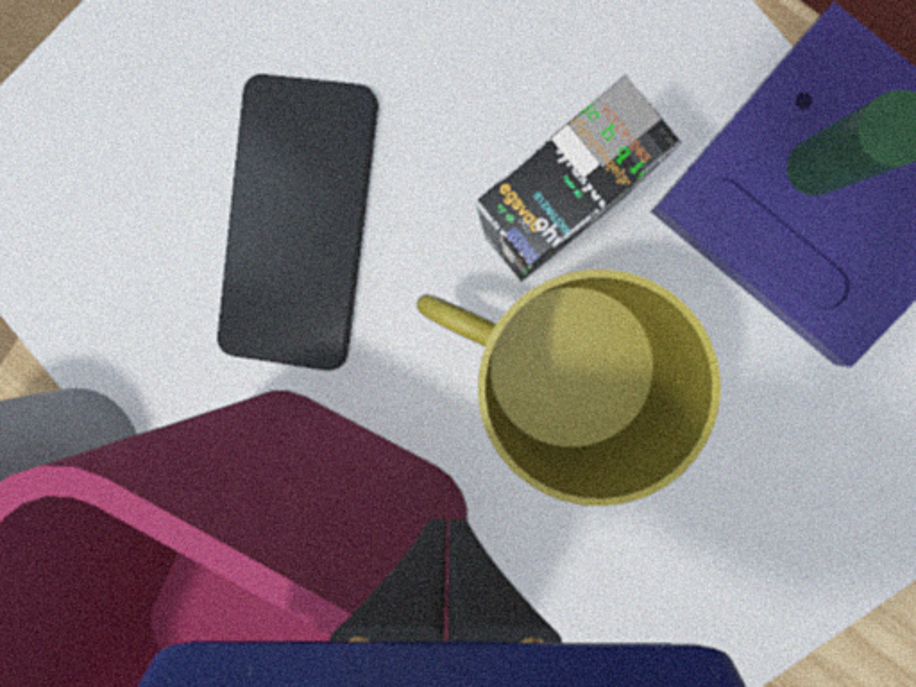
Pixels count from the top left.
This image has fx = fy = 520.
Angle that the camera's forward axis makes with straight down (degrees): 6
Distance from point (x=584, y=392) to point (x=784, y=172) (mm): 143
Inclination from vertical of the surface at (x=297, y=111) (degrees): 90
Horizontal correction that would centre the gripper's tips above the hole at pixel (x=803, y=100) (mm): 230
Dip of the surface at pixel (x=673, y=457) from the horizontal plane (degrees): 89
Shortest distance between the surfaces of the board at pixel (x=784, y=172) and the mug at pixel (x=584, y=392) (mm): 43
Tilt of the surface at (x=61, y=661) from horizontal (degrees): 90
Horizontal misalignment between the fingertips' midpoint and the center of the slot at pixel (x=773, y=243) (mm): 178
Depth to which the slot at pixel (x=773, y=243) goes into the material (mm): 3
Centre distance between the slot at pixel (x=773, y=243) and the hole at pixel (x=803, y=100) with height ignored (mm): 68
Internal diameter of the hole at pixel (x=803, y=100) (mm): 8
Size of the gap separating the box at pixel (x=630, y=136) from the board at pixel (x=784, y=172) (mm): 15
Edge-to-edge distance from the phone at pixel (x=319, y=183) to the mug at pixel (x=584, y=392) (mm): 51
